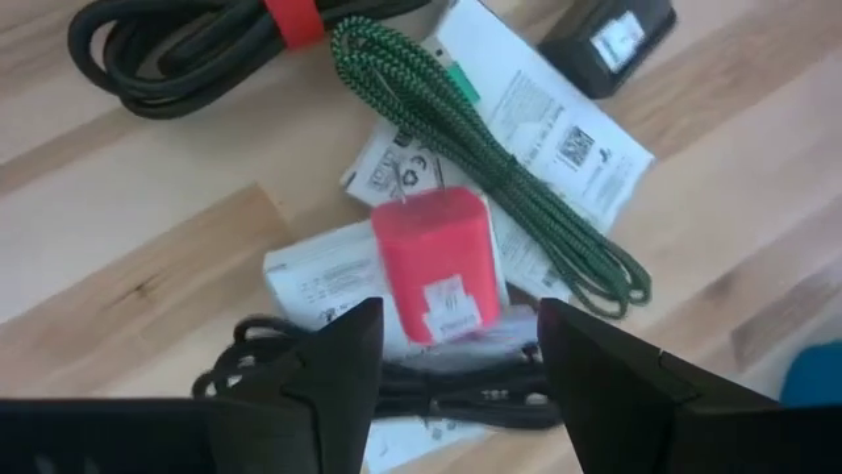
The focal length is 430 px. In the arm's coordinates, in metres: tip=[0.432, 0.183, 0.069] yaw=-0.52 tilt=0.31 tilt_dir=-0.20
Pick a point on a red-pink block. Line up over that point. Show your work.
Red-pink block: at (434, 265)
Spot straight below the gripper: (442, 289)
Error right in the image: about -0.003 m
Error up in the image: about 0.007 m
Image right, in the arm's axes = (cos(yaw), sin(yaw)) = (cos(-0.52), sin(-0.52)) = (0.868, -0.497)
Image up, in the arm's axes = (-sin(yaw), cos(yaw)) = (0.497, 0.868)
Move = error right * image right + error up * image up = -0.003 * (0.868, -0.497) + 0.007 * (0.497, 0.868) = (0.001, 0.008) m
New position = tip + move = (0.432, 0.183) + (0.001, 0.008) = (0.433, 0.191) m
Length of the move = sqrt(0.001^2 + 0.008^2) = 0.008 m
Already lined up (within 0.02 m)? 0.008 < 0.02, so yes
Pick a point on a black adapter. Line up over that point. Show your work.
Black adapter: at (608, 38)
Spot straight below the gripper: (442, 289)
Error right in the image: about 0.074 m
Error up in the image: about 0.077 m
Image right, in the arm's axes = (cos(yaw), sin(yaw)) = (cos(-0.52), sin(-0.52)) = (0.868, -0.497)
Image up, in the arm's axes = (-sin(yaw), cos(yaw)) = (0.497, 0.868)
Move = error right * image right + error up * image up = 0.074 * (0.868, -0.497) + 0.077 * (0.497, 0.868) = (0.103, 0.030) m
New position = tip + move = (0.432, 0.183) + (0.103, 0.030) = (0.535, 0.213) m
Length of the move = sqrt(0.103^2 + 0.030^2) = 0.107 m
Already lined up (within 0.02 m)? 0.107 >= 0.02, so no
